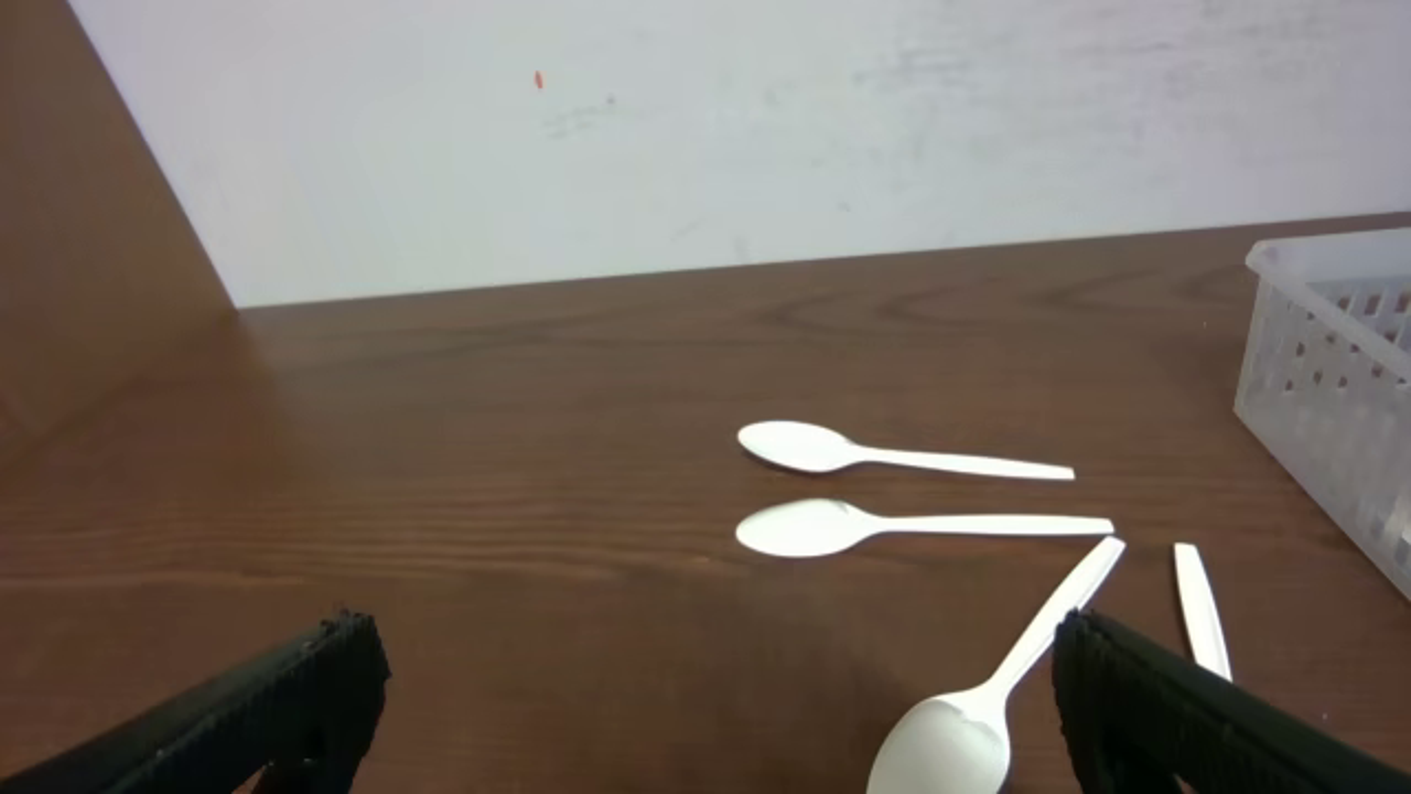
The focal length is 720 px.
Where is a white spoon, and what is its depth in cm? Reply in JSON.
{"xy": [810, 528], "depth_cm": 34.2}
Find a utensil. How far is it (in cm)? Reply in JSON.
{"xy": [942, 757], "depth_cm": 24.0}
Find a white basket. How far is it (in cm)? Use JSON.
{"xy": [1326, 393], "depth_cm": 29.7}
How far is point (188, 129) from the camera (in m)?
0.58
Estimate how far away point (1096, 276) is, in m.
0.52
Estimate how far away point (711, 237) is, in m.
0.59
